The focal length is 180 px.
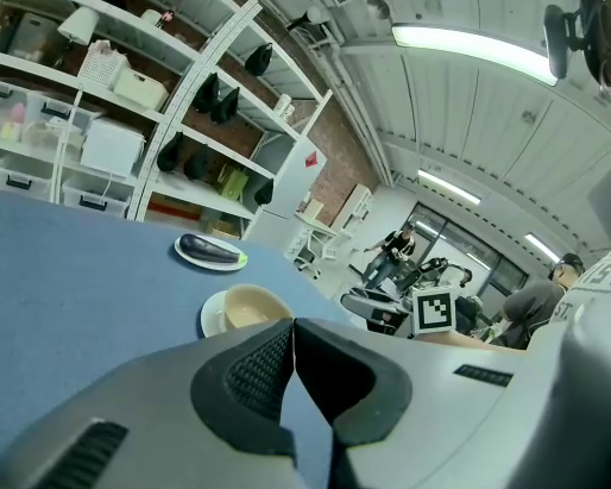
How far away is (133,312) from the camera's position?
0.166 meters

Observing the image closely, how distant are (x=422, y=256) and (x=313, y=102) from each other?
4.233 metres

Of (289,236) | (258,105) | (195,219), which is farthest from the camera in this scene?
(289,236)

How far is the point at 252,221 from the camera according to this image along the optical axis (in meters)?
1.623

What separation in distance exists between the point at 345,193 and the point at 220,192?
2819 mm

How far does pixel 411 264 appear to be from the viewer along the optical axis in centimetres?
431.6

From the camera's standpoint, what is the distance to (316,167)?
6.028ft

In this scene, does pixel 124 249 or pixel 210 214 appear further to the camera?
pixel 210 214

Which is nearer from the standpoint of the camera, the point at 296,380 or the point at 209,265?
the point at 296,380

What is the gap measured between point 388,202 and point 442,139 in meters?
2.530

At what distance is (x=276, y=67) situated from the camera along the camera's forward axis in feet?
3.514

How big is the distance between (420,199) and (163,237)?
521.0 centimetres

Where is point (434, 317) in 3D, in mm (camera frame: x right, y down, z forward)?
(198, 113, 240)

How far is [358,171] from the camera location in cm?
360.5

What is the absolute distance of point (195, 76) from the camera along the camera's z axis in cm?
65.9

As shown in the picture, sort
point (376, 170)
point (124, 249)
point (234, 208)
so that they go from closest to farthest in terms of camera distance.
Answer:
point (124, 249) → point (234, 208) → point (376, 170)

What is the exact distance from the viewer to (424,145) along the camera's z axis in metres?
2.502

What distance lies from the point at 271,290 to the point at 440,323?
33.7cm

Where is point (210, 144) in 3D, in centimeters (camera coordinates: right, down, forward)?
(-62.0, -66.0, 98.8)

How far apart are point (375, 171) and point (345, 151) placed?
1.562 meters

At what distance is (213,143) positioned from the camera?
0.999 m

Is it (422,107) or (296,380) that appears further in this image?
(422,107)

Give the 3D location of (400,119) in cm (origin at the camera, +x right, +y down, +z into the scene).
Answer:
(154.2, -194.1, 231.8)
